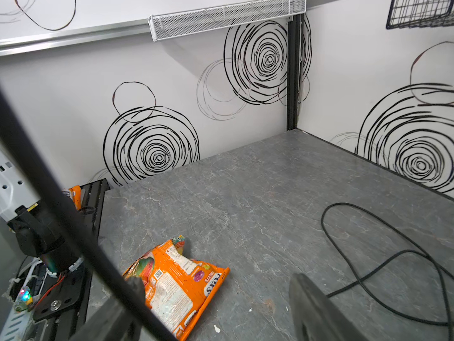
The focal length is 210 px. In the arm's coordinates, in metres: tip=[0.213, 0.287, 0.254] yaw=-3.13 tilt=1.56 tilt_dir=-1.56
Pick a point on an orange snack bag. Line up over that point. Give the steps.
Orange snack bag: at (179, 287)
Going straight down, the gripper lands: below the image
Error right in the image ≈ -0.074 m
Error up in the image ≈ 0.141 m
Image right, in the arm's axes = (cos(yaw), sin(yaw)) = (cos(-3.13), sin(-3.13)) = (-1.000, -0.012)
Image up, in the arm's axes = (-sin(yaw), cos(yaw)) = (0.012, -1.000)
Move = error right * image right + error up * image up = -0.074 * (-1.000, -0.012) + 0.141 * (0.012, -1.000) = (0.076, -0.140) m
Goal = tip + move = (0.213, 0.287) + (0.076, -0.140) = (0.289, 0.147) m
Distance to move = sqrt(0.076^2 + (-0.140)^2) = 0.159 m
Lined up to begin with (within 0.02 m)? 0.159 >= 0.02, so no
